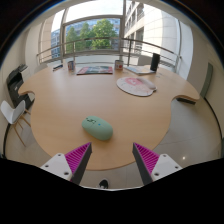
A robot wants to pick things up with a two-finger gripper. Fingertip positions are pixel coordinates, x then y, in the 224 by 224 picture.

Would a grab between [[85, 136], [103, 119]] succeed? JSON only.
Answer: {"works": true}

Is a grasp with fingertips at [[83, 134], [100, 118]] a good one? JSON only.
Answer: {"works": true}

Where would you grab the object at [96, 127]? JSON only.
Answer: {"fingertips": [[79, 131], [98, 115]]}

